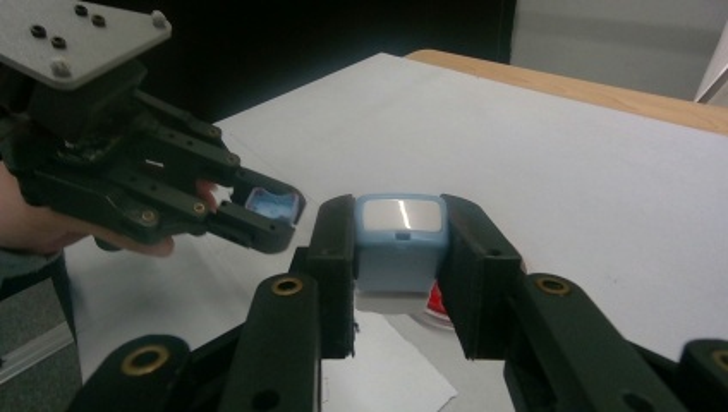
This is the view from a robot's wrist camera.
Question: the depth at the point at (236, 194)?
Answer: 209 millimetres.

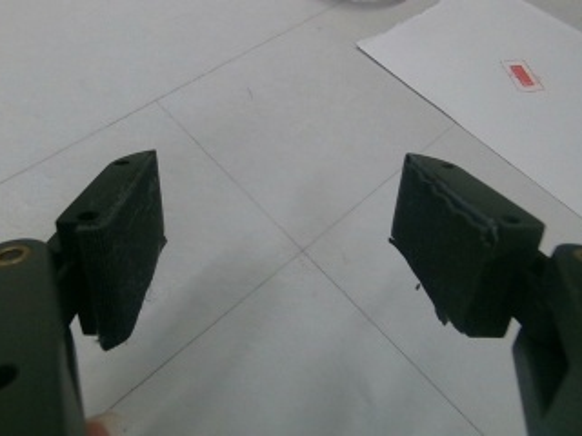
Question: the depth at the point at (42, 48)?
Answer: 174 millimetres.

